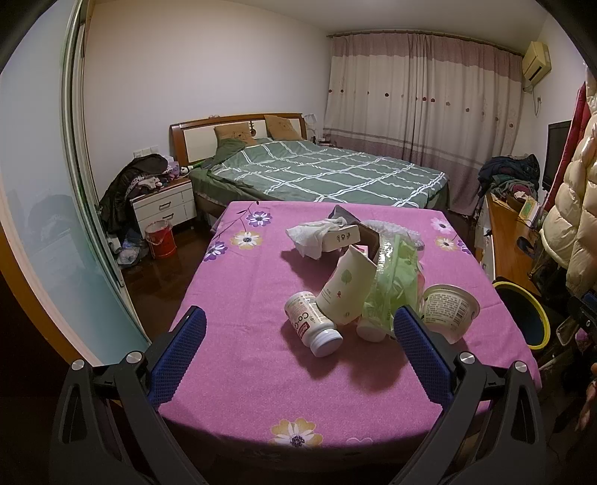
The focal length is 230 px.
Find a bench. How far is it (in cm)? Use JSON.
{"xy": [238, 354], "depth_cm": 26.8}
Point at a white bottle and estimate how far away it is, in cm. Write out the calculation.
Pixel: (312, 324)
Endpoints: (297, 334), (324, 315)
Size in pixels = sqrt((324 - 297)^2 + (334 - 315)^2) = 33 px
Actual size: about 4.0 cm
Depth = focal length * actual size / size in pixels = 230 * 4.0 / 33 = 27.9 cm
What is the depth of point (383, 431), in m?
0.174
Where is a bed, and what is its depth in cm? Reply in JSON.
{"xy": [328, 175], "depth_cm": 163.7}
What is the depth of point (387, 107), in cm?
267.0
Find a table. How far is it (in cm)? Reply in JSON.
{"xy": [238, 335], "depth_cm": 29.3}
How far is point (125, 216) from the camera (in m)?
1.523
